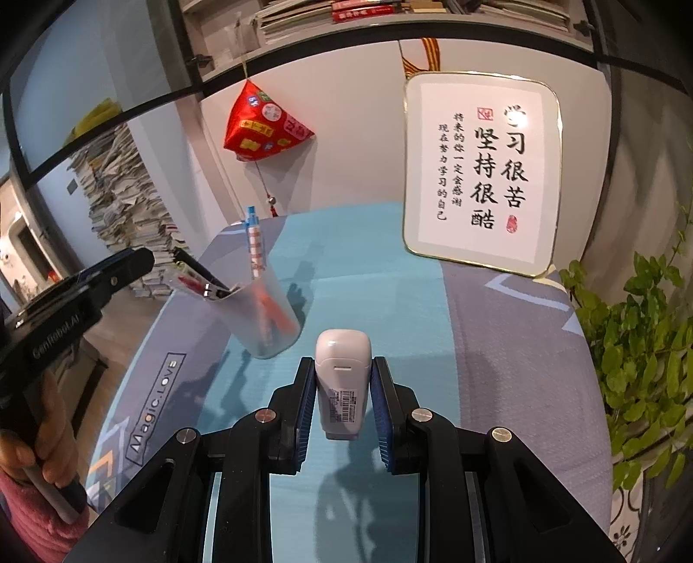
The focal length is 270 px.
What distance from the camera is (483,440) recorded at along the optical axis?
68 millimetres

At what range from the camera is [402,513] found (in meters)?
0.143

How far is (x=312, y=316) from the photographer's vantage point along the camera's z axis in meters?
0.299

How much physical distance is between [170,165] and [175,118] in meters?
0.152

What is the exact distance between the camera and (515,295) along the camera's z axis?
254mm

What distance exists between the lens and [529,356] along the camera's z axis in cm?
20.3

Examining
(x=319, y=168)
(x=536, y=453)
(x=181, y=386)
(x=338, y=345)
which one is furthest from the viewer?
(x=319, y=168)

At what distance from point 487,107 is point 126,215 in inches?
54.08

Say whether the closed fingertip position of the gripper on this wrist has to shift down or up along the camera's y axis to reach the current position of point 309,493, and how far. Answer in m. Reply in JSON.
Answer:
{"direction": "down", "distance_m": 0.118}

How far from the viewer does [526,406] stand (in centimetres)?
17.4

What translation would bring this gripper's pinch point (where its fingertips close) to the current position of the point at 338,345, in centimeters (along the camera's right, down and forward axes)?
(-0.4, -1.7, -2.3)

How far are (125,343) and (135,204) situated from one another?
0.845 metres

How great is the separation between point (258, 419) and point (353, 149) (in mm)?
620

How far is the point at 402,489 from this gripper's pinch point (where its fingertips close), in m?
0.119

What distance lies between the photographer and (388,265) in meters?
0.330

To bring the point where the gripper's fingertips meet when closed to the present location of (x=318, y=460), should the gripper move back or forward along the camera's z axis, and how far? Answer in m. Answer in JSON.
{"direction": "forward", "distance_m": 0.058}

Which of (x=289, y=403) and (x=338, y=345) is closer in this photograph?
(x=289, y=403)

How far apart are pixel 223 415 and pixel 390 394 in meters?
0.214

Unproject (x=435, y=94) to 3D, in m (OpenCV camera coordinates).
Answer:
(0.109, -0.241, 0.238)

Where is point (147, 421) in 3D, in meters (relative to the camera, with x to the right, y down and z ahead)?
(-0.237, 0.151, 0.230)

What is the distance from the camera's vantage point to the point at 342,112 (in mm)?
494

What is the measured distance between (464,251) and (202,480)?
0.323 meters

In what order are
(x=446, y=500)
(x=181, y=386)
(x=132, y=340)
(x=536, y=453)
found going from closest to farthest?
(x=446, y=500) < (x=536, y=453) < (x=181, y=386) < (x=132, y=340)

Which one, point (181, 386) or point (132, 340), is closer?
point (181, 386)

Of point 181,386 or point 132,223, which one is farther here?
point 132,223

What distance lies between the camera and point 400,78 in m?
0.411

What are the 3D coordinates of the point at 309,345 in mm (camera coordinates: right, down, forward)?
(-36, 51, 272)
